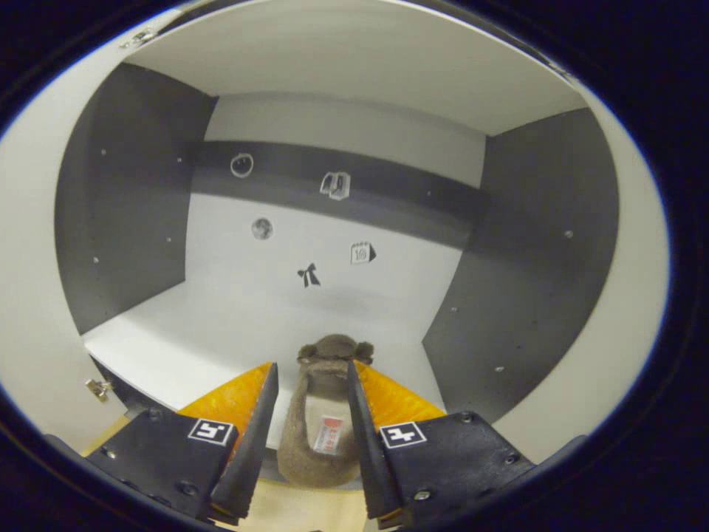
The spot at pixel x=335, y=315 lies at roughly 396 millimeters from the camera.
Seen from the camera, the spot at pixel x=408, y=338 lies at a depth of 405 millimeters.
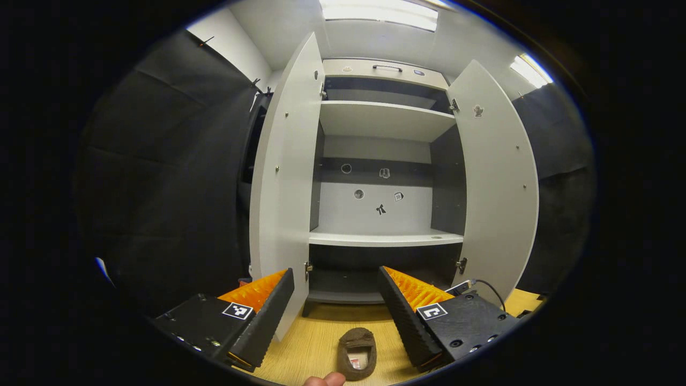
The spot at pixel x=218, y=149 lies at roughly 692 millimeters from the camera.
Seen from the camera, the spot at pixel x=280, y=113 lies at a depth of 194 millimeters.
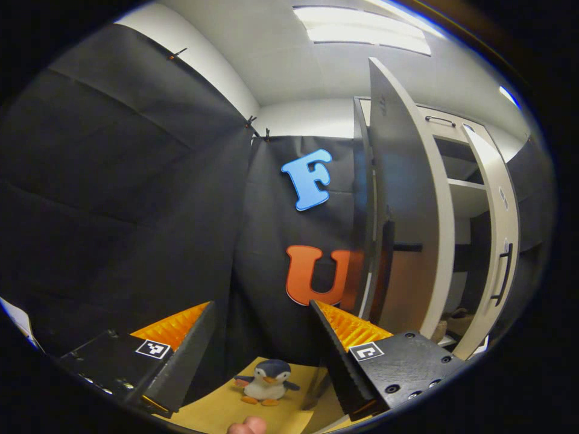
The spot at pixel x=245, y=103 lies at roughly 1660 millimeters from the camera.
Seen from the camera, the spot at pixel x=289, y=102 lies at a depth of 1880 millimeters.
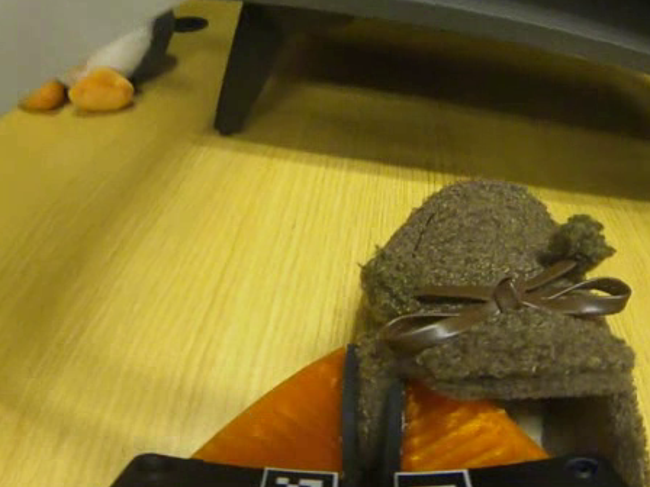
The spot at pixel x=615, y=273 lies at roughly 234 millimeters from the camera.
Seen from the camera, the spot at pixel x=112, y=386 lies at a depth of 173 millimeters.
